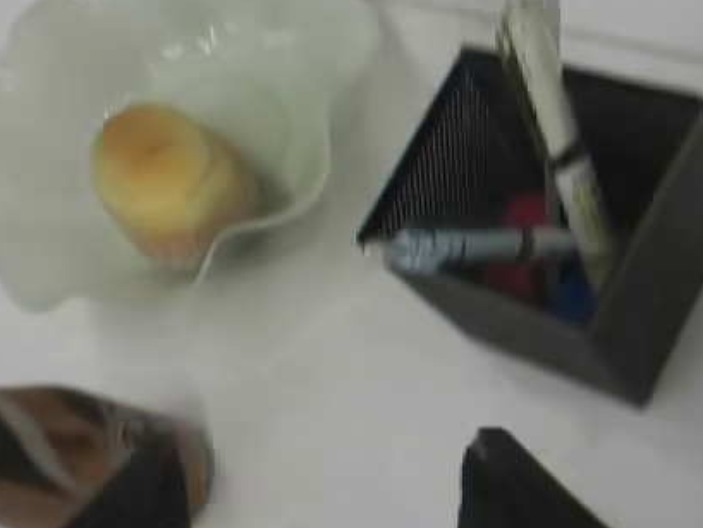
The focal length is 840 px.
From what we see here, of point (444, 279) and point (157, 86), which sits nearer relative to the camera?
point (444, 279)

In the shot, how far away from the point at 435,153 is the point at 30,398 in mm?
161

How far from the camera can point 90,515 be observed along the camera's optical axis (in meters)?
0.092

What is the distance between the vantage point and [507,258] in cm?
25.2

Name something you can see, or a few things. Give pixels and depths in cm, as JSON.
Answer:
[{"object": "golden-brown oval bread", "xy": [172, 172], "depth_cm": 33.0}]

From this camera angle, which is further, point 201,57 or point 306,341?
point 201,57

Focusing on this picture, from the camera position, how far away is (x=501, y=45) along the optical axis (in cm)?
25.0

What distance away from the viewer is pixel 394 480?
325 millimetres

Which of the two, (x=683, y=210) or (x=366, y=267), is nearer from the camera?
(x=683, y=210)

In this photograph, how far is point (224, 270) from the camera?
1.303 feet

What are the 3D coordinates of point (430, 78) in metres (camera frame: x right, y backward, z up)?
(0.036, -0.391, 0.085)

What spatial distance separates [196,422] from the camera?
1.225 ft

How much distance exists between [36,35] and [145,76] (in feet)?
0.189

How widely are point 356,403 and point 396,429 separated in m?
0.021

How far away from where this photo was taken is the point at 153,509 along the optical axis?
0.096m

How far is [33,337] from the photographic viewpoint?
1.423 feet

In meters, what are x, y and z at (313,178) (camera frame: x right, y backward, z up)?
(-0.016, -0.354, 0.036)

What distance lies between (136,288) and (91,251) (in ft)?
0.163
